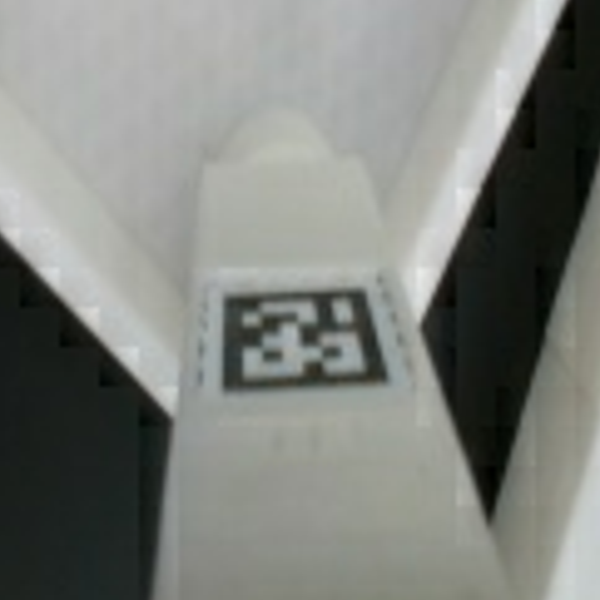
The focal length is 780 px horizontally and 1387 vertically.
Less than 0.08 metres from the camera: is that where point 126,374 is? no
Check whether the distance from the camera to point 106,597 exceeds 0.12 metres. yes
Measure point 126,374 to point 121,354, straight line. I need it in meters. 0.030 metres
